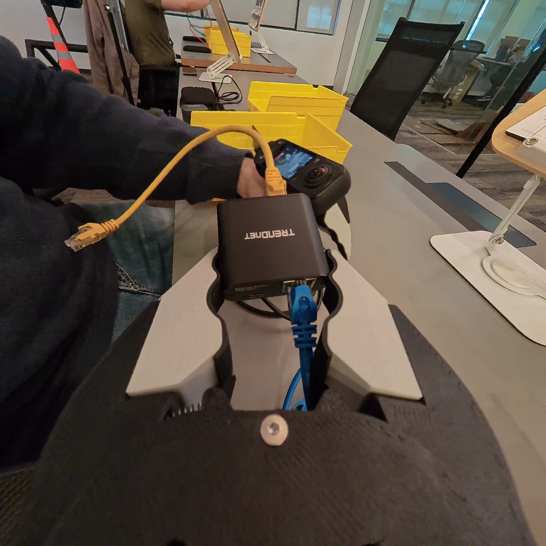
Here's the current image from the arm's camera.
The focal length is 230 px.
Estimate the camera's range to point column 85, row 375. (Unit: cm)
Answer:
23.2 cm.
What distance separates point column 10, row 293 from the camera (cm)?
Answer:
Roughly 18.0 cm.
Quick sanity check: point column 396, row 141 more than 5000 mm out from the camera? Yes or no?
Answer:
No.
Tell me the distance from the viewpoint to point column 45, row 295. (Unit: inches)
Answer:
Estimated at 8.2 in.
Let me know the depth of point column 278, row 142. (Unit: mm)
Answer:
Around 242 mm.
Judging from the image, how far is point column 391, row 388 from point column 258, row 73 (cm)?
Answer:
Roughly 195.3 cm in a straight line.
